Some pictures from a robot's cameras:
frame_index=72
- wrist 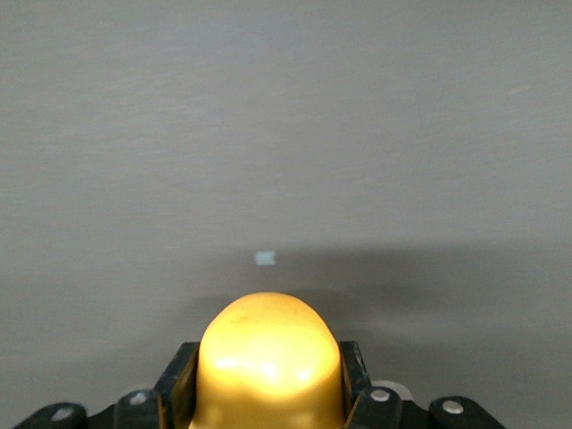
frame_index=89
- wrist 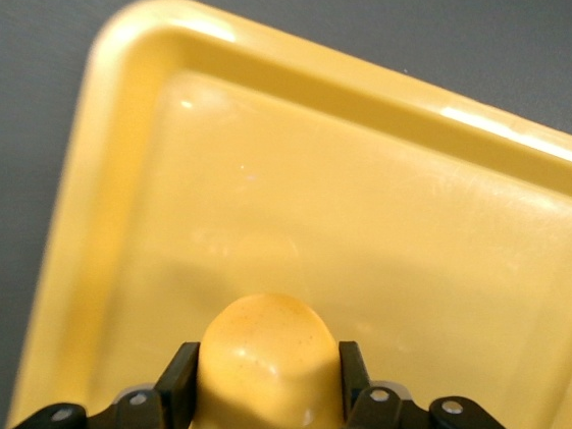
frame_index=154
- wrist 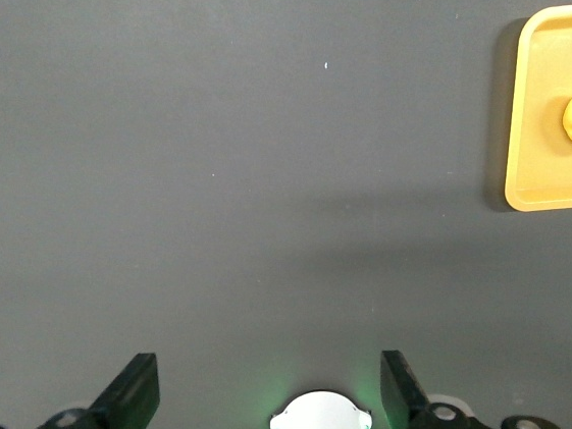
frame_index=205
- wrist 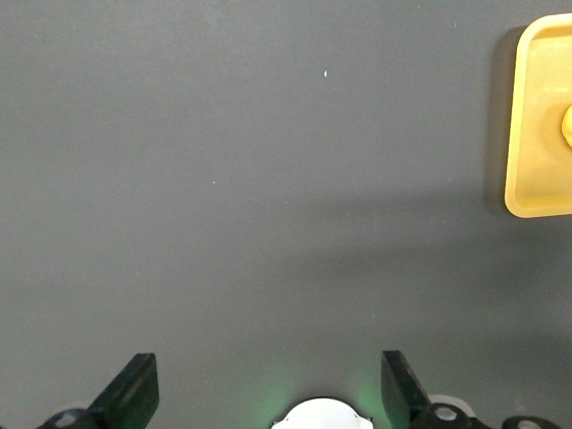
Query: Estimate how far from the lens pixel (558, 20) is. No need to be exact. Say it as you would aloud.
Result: forty-nine centimetres
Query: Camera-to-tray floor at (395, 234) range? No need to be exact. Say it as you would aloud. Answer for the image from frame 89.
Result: twenty-two centimetres
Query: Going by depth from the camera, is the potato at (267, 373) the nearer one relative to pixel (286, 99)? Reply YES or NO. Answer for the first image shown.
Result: YES
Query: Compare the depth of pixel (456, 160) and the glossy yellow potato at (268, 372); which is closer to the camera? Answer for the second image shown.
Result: the glossy yellow potato at (268, 372)
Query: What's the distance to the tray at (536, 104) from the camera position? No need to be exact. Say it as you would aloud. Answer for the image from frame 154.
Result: fifty-three centimetres
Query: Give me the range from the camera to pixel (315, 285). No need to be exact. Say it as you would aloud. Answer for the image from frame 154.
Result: sixty-three centimetres
